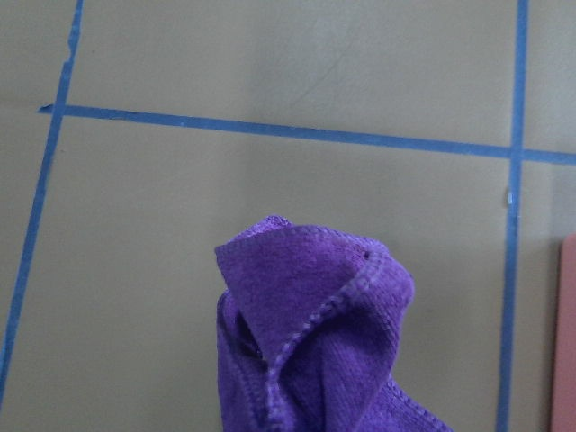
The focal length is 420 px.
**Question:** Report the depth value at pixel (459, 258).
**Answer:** Pixel (459, 258) sits about 34.3 cm away.

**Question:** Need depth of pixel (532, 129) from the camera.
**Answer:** 35.7 cm from the camera.

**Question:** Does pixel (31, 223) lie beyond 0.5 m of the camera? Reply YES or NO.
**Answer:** NO

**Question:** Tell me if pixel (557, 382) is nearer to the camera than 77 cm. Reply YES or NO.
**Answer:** YES

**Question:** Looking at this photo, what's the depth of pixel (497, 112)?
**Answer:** Pixel (497, 112) sits about 36.0 cm away.

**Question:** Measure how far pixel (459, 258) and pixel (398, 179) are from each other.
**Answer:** 8.2 cm

